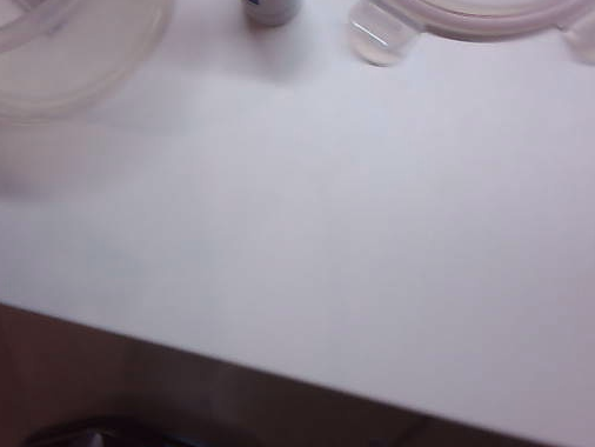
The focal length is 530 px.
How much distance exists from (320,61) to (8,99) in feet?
0.545

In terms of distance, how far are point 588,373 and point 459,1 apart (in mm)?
183

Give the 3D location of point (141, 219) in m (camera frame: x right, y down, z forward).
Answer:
(-0.077, -0.002, 0.263)

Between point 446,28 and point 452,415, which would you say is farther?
point 446,28

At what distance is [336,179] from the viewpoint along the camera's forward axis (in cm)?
25.8

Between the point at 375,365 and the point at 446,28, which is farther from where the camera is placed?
the point at 446,28

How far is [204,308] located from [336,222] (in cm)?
7.5

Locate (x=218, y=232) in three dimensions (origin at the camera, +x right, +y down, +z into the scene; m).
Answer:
(-0.039, 0.004, 0.258)

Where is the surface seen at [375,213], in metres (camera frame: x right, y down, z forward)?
(0.037, -0.005, 0.253)

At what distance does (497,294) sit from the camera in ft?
0.789

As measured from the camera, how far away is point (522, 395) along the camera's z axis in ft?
0.756

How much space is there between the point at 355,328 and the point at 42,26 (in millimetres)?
188

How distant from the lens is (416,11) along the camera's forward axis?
0.894 feet

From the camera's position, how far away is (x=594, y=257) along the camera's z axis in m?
0.240

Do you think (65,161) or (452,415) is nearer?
(452,415)

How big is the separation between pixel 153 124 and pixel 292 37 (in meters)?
0.084

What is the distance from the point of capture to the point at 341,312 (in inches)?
9.64

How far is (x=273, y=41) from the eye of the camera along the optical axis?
10.89 inches

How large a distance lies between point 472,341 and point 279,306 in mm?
87

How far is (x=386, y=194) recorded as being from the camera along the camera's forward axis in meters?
0.255

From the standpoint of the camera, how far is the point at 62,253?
0.863 ft

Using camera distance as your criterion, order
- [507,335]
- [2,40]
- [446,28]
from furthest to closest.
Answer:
[446,28], [507,335], [2,40]

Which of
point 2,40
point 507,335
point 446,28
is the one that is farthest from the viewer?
point 446,28
